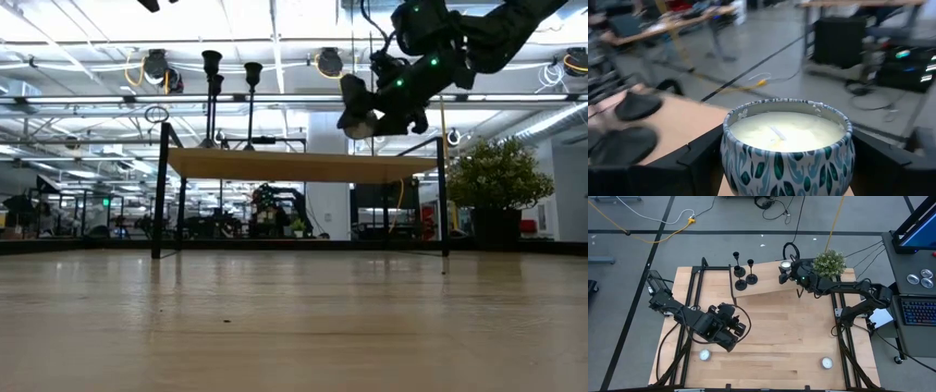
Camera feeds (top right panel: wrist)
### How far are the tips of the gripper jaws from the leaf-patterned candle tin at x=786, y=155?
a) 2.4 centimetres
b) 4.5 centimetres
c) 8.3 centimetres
b

